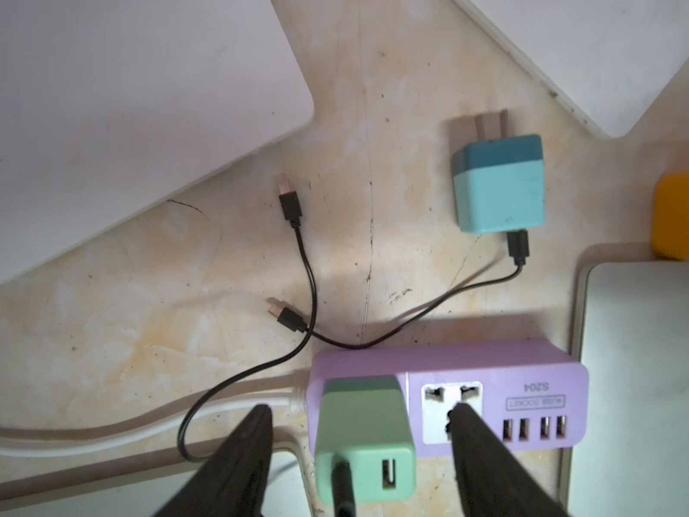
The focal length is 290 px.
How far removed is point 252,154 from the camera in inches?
6.82

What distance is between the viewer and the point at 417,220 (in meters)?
0.176

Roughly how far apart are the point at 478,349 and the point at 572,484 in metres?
0.109

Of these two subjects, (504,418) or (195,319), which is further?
(195,319)

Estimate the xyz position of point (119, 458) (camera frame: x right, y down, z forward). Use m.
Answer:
(-0.147, 0.122, 0.199)

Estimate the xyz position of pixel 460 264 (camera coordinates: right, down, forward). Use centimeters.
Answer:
(7.3, 0.3, 17.9)

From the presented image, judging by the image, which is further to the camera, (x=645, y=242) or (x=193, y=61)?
(x=645, y=242)

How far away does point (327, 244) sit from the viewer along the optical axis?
179 millimetres

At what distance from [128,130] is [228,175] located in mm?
52

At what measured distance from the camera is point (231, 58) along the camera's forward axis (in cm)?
15.3

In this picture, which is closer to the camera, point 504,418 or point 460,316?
point 504,418

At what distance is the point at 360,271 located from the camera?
7.13 inches

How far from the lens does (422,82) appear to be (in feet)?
0.543

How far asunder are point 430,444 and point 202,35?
0.781 ft

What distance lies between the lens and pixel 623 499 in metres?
0.184

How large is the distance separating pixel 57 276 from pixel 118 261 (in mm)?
39

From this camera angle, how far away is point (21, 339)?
0.192 m

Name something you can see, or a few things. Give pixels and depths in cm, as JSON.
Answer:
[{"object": "green charger", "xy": [363, 438], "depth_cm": 11.4}, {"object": "purple power strip", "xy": [524, 380], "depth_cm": 15.5}, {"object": "desk", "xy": [143, 313], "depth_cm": 18.8}]
